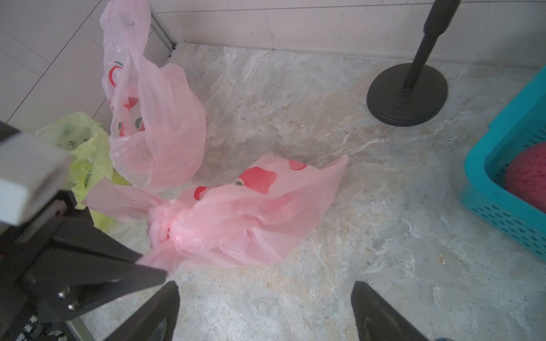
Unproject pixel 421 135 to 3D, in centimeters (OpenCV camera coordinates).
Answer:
(25.4, -6.4, 31.2)

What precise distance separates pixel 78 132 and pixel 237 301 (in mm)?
537

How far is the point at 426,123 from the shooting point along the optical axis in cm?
31.6

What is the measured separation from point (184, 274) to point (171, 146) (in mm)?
226

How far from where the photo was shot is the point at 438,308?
0.788 ft

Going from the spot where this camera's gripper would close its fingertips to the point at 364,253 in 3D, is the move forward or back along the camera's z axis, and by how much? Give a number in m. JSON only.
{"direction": "forward", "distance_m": 0.189}

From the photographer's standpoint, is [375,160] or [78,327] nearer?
[375,160]

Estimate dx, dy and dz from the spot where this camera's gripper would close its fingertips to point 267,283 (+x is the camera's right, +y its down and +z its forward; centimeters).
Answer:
(0.3, 11.1, 21.9)

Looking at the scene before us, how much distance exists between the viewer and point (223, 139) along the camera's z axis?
449 mm

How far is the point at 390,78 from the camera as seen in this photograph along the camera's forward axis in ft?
1.118

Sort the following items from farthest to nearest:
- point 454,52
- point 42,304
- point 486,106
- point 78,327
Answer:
point 78,327
point 454,52
point 486,106
point 42,304

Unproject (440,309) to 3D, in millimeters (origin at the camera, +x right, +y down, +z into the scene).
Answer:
(220, 153, 239)

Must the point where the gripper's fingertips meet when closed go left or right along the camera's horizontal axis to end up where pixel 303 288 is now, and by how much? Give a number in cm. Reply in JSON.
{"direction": "right", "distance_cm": 5.7}

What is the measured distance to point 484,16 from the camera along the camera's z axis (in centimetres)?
28.3

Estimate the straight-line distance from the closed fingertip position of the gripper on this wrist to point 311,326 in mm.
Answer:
244

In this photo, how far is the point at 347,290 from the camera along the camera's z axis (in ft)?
0.907

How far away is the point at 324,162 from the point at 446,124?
0.195 metres

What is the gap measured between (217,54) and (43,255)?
0.571m

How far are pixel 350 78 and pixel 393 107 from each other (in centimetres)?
10.9

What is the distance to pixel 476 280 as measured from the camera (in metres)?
0.237

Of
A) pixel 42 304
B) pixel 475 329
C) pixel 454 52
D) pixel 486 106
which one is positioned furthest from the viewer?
pixel 454 52

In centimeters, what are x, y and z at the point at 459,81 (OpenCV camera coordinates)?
(32.3, -14.9, 31.8)

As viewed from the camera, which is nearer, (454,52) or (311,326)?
(311,326)

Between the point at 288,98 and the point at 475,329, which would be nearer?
the point at 475,329

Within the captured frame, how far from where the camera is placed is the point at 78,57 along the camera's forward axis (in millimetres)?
528

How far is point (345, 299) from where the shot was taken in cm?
27.4

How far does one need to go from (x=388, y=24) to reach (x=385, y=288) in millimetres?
407
